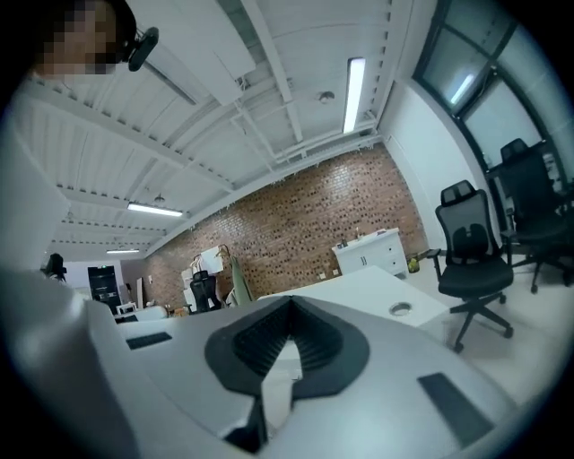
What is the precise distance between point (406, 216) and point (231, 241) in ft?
11.554

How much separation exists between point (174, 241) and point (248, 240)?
109.05 inches

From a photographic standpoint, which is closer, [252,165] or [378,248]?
[378,248]

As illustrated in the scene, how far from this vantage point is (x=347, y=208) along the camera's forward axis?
2295 mm

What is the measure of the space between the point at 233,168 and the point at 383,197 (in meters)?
2.898

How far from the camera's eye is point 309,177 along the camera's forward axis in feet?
8.219

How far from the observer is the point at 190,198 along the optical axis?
2779 mm

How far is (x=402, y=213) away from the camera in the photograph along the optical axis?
2.027 m

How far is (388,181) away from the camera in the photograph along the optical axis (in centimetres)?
211.9

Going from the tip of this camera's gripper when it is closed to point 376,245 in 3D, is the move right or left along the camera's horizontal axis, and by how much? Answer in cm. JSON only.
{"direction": "right", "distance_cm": 121.4}

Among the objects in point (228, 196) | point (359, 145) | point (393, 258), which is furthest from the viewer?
point (228, 196)

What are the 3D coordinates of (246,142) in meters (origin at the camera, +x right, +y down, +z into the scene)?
(-0.725, -1.456, 1.942)

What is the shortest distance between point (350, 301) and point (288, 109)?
212.0 centimetres

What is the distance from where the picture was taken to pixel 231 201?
2881mm

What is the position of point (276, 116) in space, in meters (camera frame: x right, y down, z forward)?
(-0.202, -1.684, 1.659)

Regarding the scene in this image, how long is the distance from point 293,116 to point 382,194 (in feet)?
6.440

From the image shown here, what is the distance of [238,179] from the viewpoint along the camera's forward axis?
9.402 ft

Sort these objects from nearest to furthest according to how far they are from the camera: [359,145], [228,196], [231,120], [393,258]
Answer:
[231,120] → [393,258] → [359,145] → [228,196]

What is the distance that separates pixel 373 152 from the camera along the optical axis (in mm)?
2212

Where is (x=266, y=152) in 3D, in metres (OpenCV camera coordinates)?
(-0.444, -1.470, 2.341)

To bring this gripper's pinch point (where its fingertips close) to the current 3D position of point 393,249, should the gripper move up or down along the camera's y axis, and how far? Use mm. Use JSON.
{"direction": "down", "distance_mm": 219}

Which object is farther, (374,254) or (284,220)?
(284,220)

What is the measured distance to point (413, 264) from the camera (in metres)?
1.632

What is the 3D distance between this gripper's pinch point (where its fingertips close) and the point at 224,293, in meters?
3.315

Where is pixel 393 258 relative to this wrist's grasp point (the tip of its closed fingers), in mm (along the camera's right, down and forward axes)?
(1471, 348, 1534)

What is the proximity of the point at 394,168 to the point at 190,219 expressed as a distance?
4919 mm

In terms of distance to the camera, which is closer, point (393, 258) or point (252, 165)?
point (393, 258)
